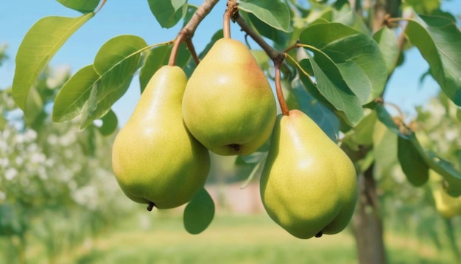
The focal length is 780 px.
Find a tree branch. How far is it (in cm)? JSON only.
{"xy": [259, 40], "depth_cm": 56.7}
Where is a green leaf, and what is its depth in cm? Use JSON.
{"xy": [41, 51], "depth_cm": 58.1}
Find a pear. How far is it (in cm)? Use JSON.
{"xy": [160, 147], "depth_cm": 51.8}
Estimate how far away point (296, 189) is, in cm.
51.3
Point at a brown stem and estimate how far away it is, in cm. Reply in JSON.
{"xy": [280, 90], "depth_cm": 55.7}
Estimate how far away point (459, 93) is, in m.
0.585
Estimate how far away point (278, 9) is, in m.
0.547
